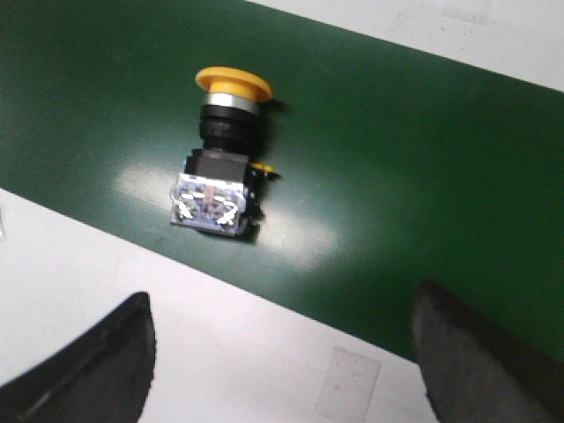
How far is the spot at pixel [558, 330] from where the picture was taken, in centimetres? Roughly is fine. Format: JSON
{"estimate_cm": 20}
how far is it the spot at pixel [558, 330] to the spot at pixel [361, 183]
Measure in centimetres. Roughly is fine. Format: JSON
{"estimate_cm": 11}
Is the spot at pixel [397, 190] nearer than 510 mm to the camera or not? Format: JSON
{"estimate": true}
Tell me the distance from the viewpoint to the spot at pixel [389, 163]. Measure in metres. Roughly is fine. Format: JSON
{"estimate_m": 0.22}
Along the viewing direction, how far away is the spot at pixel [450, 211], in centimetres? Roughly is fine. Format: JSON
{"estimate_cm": 22}
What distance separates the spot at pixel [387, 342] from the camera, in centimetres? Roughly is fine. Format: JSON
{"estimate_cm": 21}
